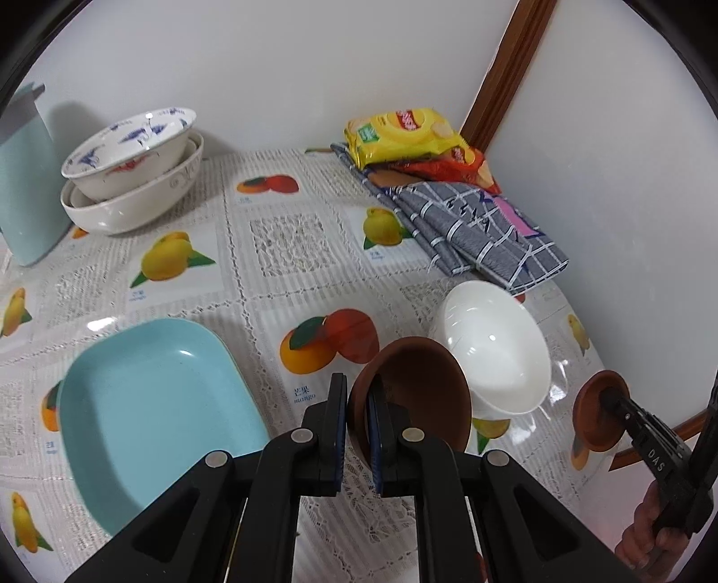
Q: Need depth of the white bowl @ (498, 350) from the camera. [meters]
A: Roughly 0.240m
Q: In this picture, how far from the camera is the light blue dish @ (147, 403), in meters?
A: Roughly 0.146m
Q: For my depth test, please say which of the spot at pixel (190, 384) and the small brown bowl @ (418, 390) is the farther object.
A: The spot at pixel (190, 384)
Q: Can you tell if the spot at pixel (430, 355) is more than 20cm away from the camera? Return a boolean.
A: False
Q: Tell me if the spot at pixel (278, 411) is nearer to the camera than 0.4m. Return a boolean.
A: True
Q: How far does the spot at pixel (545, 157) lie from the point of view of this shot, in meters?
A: Roughly 0.411m
